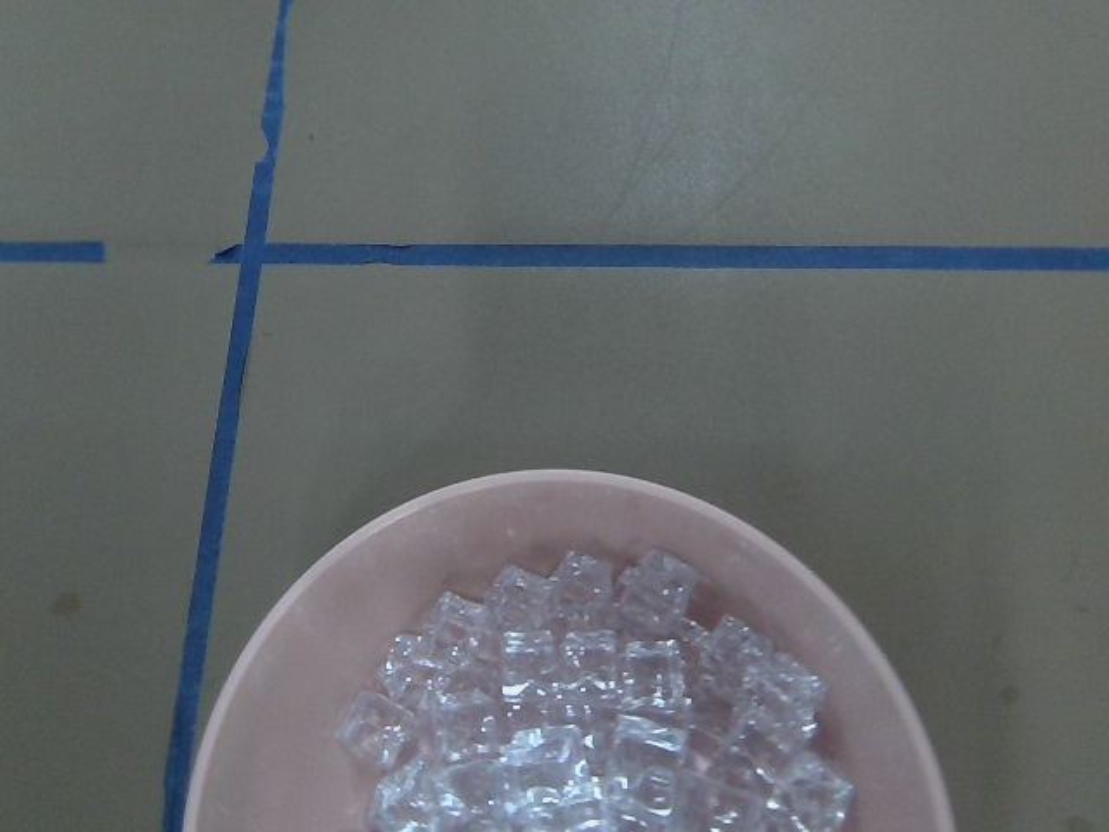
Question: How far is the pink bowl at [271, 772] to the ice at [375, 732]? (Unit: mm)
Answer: 39 millimeters.

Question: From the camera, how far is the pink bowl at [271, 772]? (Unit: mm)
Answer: 248 millimeters.

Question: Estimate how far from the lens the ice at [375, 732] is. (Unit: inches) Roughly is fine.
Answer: 11 inches.

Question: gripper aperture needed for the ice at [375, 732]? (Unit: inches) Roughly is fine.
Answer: 1 inch.

